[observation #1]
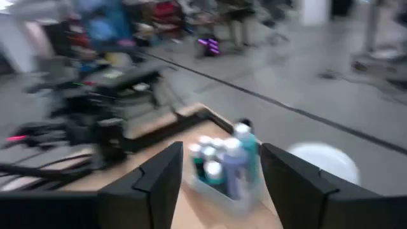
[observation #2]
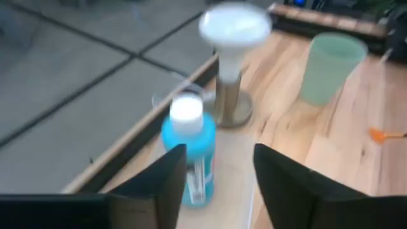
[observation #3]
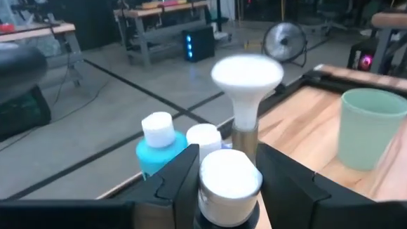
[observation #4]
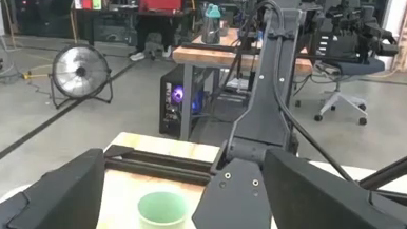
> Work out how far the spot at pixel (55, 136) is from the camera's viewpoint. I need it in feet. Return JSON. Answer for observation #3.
{"value_ft": 7.0}
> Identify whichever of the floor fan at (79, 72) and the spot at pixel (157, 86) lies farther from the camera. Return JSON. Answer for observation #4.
{"value": "spot at pixel (157, 86)"}
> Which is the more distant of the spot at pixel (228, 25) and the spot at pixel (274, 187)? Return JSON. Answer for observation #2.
{"value": "spot at pixel (228, 25)"}
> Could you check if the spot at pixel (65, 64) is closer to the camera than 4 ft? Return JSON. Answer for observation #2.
{"value": false}
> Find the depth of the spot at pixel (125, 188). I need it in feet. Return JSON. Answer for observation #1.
{"value_ft": 0.2}
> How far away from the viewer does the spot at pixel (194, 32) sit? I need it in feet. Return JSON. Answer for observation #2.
{"value_ft": 7.8}
